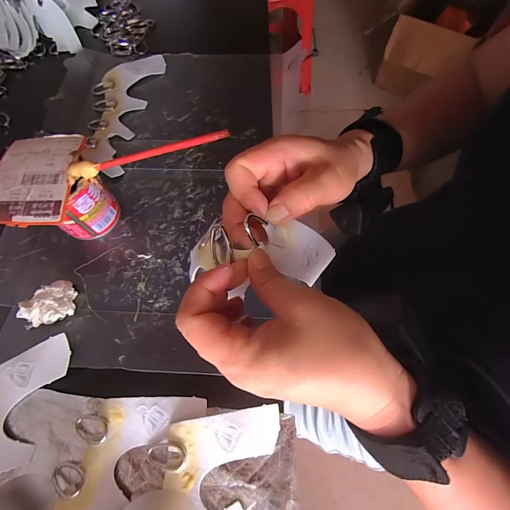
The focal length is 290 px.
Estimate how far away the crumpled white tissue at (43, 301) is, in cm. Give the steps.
Opposite edges: (16, 318), (77, 292)
Real span ≈ 6.5 cm
Span in the image = √((77 − 16)² + (318 − 292)²) = 66 px
Distance from the camera = focal length × real span / span in the image = 290 × 6.5 / 66 = 28.6 cm
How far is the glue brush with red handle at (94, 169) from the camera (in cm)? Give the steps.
Opposite edges: (68, 172), (227, 137)
Real span ≈ 13.8 cm
Span in the image = √((227 − 68)² + (172 − 137)²) = 163 px
Distance from the camera = focal length × real span / span in the image = 290 × 13.8 / 163 = 24.6 cm
